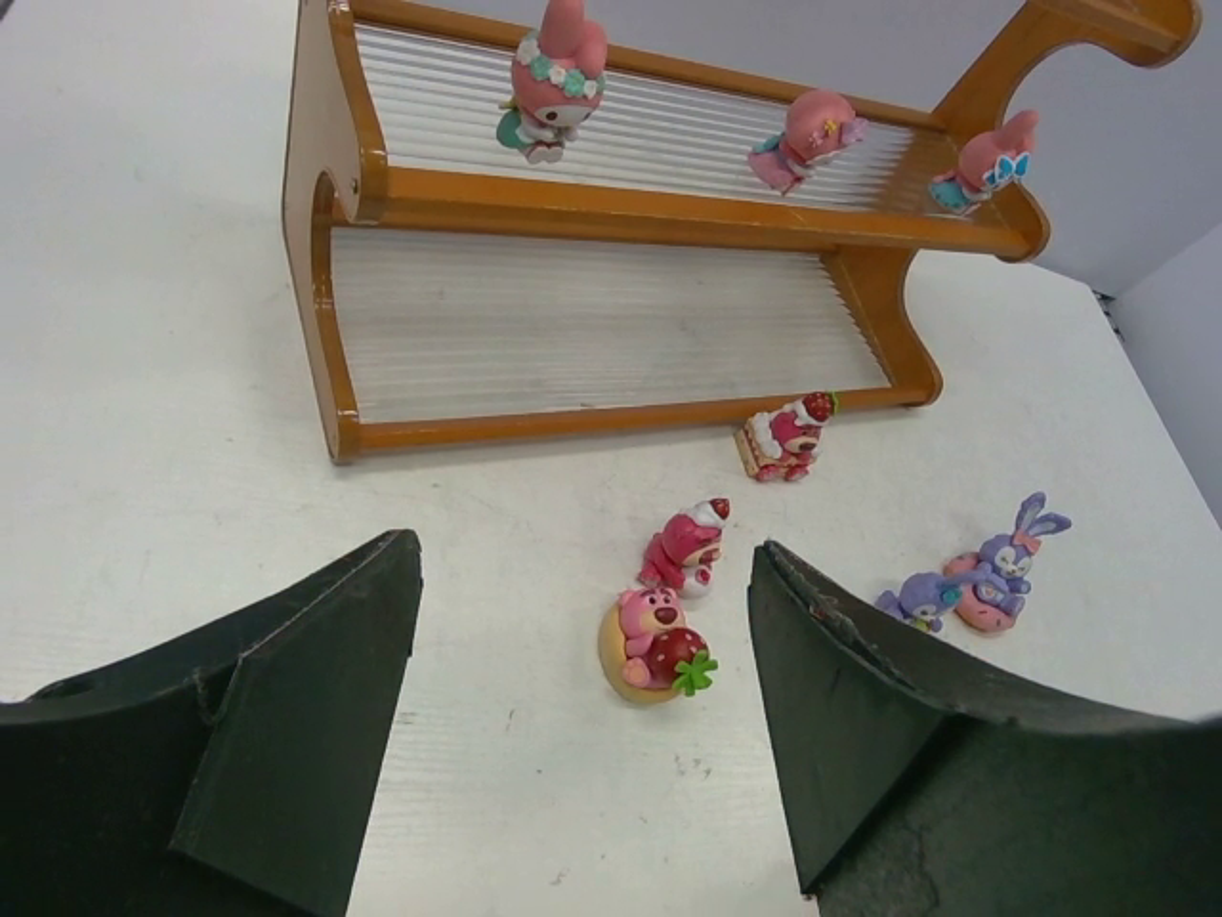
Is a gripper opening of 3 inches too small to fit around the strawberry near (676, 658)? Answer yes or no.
No
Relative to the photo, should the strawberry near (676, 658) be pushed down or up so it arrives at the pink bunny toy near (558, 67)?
Up
